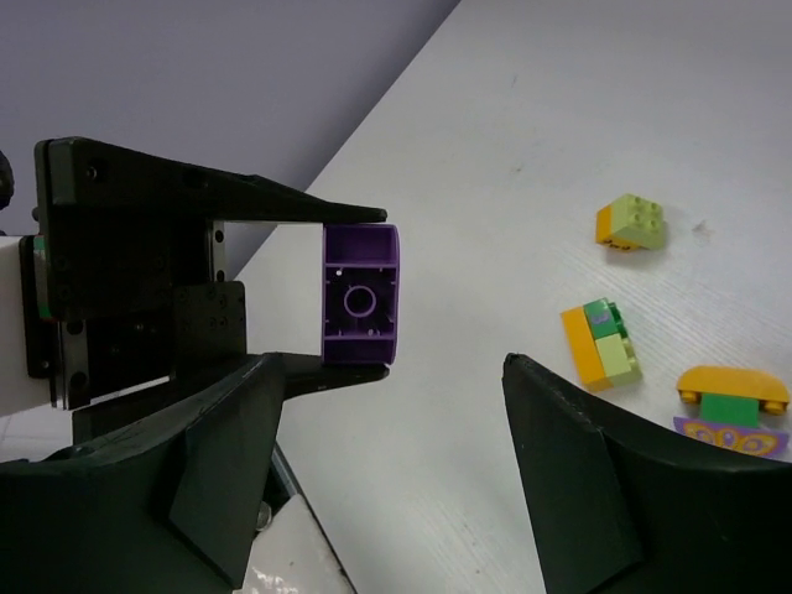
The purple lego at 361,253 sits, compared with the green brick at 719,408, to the left in the photo.
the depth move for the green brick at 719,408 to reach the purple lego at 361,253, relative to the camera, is closer
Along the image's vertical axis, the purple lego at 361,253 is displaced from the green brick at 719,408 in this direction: up.
